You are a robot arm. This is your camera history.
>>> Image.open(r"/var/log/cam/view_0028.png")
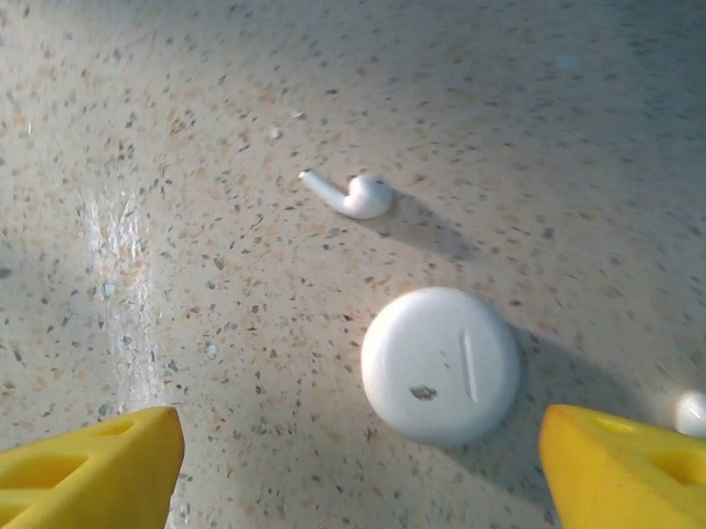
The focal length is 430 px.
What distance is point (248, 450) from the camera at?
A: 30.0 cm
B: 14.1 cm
B
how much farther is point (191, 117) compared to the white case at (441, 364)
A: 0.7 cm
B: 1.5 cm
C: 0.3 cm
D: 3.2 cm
D
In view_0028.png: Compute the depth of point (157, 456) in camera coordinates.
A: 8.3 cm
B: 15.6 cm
A
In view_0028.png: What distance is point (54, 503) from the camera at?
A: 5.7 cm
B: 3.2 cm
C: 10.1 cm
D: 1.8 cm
A
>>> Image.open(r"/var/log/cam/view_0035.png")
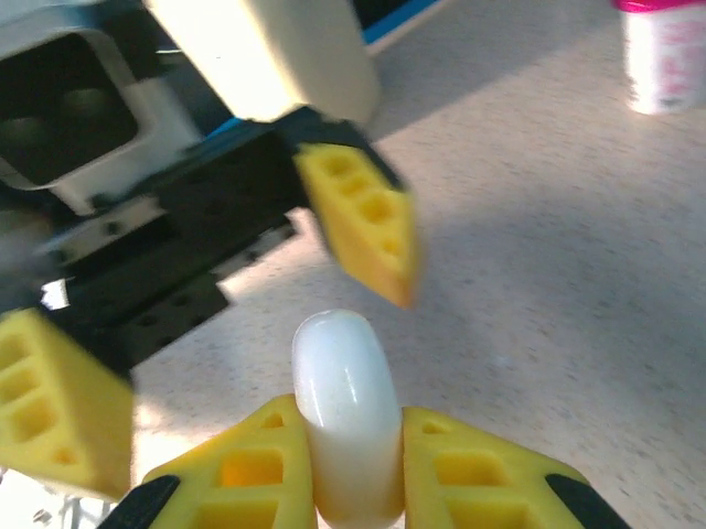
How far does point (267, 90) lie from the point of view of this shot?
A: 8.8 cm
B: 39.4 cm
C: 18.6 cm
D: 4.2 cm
B
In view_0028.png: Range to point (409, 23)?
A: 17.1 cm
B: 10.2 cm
A
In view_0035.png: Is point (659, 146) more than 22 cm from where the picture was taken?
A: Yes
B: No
A
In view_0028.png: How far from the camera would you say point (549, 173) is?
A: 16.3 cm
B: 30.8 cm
A
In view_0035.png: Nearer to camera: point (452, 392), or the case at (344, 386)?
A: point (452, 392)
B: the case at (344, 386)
B
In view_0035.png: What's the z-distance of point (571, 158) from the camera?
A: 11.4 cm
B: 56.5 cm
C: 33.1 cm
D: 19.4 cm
C
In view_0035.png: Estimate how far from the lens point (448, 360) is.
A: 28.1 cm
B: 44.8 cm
A
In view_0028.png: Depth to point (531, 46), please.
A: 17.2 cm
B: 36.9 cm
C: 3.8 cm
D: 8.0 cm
A
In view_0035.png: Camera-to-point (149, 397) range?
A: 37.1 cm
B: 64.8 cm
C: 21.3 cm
A
